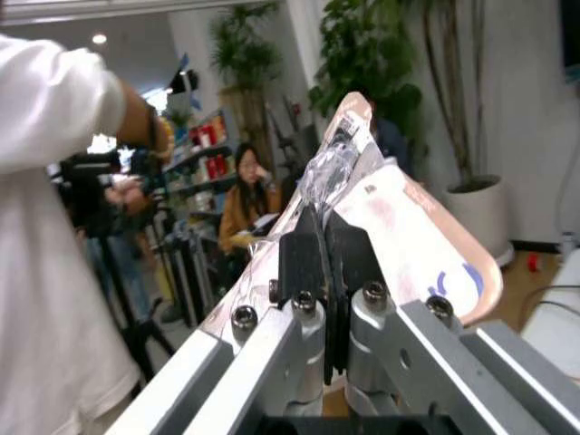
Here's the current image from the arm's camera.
### Which sits in front relative to the camera, the point at <198, 267> or the point at <427, 24>?
The point at <427, 24> is closer.

### Which sits in front relative to the camera, the point at <214, 286> or the point at <518, 44>?
The point at <518, 44> is closer.

### Which sits in front relative to the camera, the point at <425, 140> or the point at <108, 189>?
The point at <108, 189> is closer.

### Distance, the point at <214, 286> to the point at <198, 267> (m)?
roughly 0.22 meters

### How far into the scene is the point at <53, 342>, counting from the camera (m)?
Roughly 0.56 meters.

### If you stretched a string from the point at <427, 24> straight to the point at <518, 44>, how long would it be (m)?
Somewhere around 0.60 meters.

### I want to know how far the point at <53, 342> is from the point at <108, 189>. Measure in m.
That's roughly 0.30 meters.

